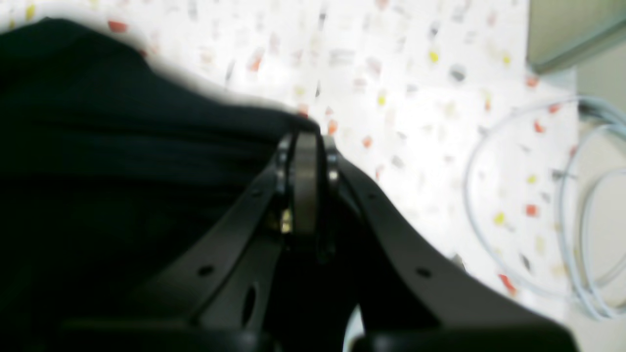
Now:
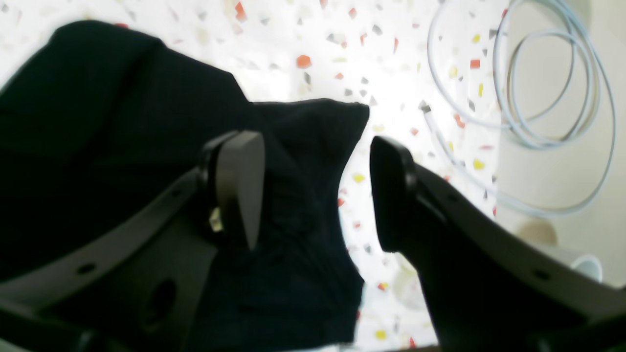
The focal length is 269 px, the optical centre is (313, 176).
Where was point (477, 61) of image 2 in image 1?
[534, 208]
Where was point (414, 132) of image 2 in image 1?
hidden
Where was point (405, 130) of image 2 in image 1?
hidden
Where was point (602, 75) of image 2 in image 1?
out of view
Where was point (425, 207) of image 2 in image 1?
on the gripper
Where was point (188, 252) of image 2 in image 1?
on the gripper
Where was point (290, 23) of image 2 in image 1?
hidden
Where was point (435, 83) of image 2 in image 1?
[473, 232]
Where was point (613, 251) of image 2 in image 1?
out of view
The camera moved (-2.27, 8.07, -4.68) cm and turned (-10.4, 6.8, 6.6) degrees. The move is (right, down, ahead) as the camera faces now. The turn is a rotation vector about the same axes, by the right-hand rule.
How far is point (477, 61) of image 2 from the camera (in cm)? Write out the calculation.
Match in image 1: (534, 208)
Lens distortion: small
With the camera's turn undone = (534, 208) rotated by (10.4, -6.8, -6.6) degrees = (485, 137)
Disparity in y = 137 - 61 = 76 px
Pixels from centre = 137 - 176 = -39 px
Depth = (focal length × move down - pixels from centre × move ahead) / disparity = (269 × 8.07 - (-39) × (-4.68)) / 76 = (2170.83 - 182.52) / 76 = 1988.31 / 76 = 26.2 cm
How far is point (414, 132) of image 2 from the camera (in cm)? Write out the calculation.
Match in image 1: hidden, so can't triangulate
Depth ≈ 25.7 cm
